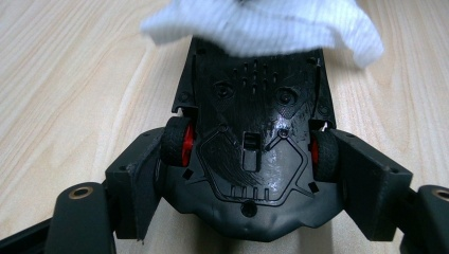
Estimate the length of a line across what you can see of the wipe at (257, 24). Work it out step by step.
Physical span ≈ 12.1 cm
Opposite edges: (152, 15), (378, 35)
Span in the image = √((378 - 152)² + (35 - 15)²) = 227 px
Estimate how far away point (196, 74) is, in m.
0.095
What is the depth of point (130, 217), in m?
0.064
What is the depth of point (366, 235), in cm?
6.6
